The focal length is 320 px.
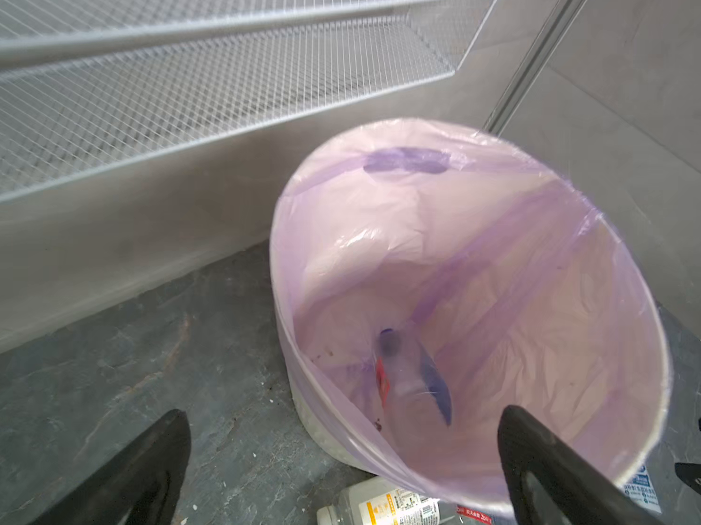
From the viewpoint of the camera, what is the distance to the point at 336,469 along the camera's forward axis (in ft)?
1.30

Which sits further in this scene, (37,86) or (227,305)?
(227,305)

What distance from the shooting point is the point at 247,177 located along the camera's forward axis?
1.465 ft

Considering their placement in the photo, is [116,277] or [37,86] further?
[116,277]

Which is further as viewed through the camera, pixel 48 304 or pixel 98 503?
pixel 48 304

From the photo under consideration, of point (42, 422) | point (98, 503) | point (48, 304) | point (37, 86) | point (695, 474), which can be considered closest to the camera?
point (98, 503)

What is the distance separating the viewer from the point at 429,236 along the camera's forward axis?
0.37 metres

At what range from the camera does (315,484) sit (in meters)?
0.39

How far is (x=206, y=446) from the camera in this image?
38.4 centimetres

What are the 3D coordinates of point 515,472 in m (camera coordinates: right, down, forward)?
(0.045, 0.053, 0.090)

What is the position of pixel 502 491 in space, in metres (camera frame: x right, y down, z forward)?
(0.069, 0.098, 0.152)

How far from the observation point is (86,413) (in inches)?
14.82

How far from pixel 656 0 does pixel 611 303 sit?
596mm

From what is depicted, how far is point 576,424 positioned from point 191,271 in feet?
1.59

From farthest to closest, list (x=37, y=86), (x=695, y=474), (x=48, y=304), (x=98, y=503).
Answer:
(x=48, y=304) → (x=695, y=474) → (x=37, y=86) → (x=98, y=503)

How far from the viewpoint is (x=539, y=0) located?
550mm

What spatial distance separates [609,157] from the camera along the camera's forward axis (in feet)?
2.15

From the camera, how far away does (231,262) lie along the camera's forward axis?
1.656 ft

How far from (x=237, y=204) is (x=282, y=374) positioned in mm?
240

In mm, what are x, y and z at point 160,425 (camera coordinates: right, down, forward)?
(-50, 40, 84)

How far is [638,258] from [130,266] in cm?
95.9

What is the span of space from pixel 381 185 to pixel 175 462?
274 millimetres

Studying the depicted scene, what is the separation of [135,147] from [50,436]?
352mm
